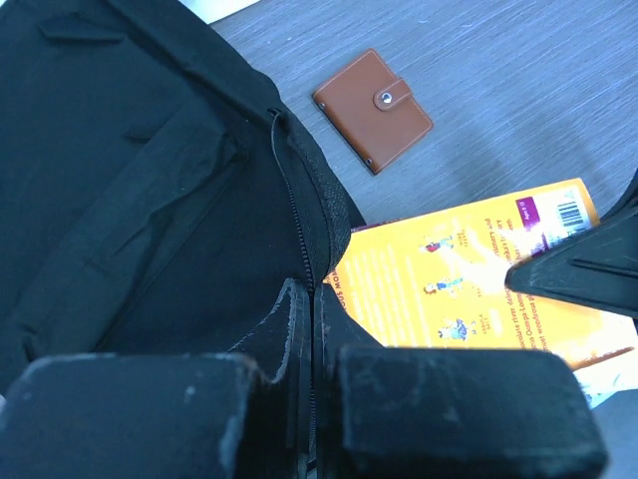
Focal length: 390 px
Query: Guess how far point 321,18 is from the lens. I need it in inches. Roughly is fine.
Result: Roughly 16 in from the viewpoint.
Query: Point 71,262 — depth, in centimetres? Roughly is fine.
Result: It's 31 cm away.
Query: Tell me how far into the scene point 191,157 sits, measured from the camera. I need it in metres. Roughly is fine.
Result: Close to 0.33 m.
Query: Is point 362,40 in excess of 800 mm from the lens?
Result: No
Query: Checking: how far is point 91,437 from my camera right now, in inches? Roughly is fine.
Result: About 1 in.
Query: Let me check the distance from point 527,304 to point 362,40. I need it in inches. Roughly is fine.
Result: Around 12 in, point to point.
